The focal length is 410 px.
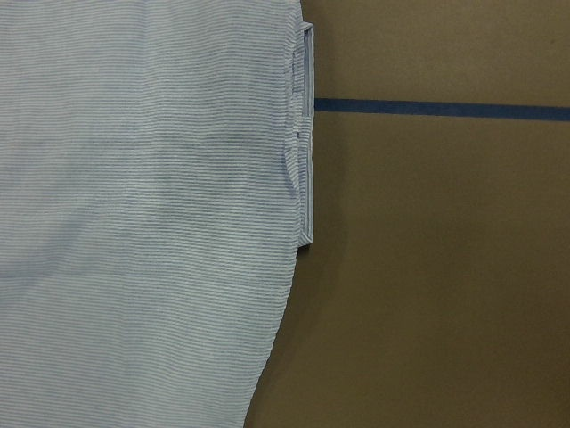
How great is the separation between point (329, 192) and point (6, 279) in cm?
26.6

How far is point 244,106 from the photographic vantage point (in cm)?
29.8

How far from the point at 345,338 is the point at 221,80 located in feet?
0.680

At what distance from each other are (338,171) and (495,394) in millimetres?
186

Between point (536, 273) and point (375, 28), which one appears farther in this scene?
point (375, 28)

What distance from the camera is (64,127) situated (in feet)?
1.062

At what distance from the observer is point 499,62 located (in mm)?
292

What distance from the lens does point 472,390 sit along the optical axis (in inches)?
11.05

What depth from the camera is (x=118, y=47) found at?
328 millimetres

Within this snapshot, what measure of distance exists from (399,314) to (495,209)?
0.324 ft

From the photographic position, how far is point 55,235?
318 millimetres

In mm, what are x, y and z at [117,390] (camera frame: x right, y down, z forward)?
(-127, 133, 309)

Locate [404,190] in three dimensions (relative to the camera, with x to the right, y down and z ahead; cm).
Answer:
(8.5, -1.6, 29.6)

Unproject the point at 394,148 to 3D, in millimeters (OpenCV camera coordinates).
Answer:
(78, -47, 299)

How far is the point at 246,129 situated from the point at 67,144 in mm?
144

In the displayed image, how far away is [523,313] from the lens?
27.8 cm

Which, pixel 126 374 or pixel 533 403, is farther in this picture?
pixel 126 374

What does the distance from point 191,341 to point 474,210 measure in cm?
22.1

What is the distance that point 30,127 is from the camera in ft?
1.082

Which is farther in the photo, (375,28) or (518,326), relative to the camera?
(375,28)

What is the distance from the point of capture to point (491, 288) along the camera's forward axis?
0.283 meters
